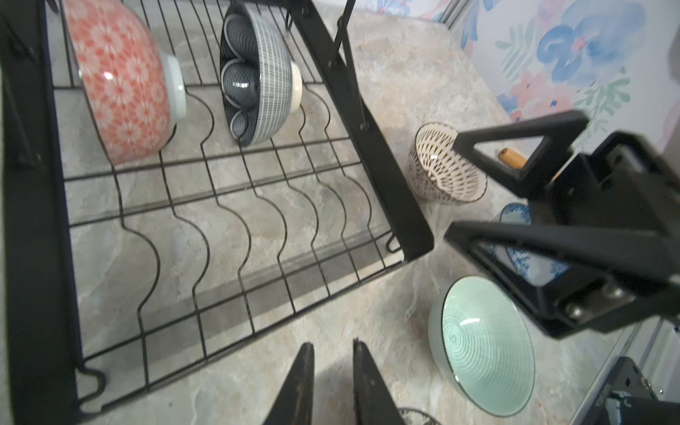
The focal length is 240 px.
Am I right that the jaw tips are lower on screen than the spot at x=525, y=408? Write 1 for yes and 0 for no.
0
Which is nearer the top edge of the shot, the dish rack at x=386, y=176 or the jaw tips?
the dish rack at x=386, y=176
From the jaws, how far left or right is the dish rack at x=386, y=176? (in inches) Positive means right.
2.3
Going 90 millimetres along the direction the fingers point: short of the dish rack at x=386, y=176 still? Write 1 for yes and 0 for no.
1
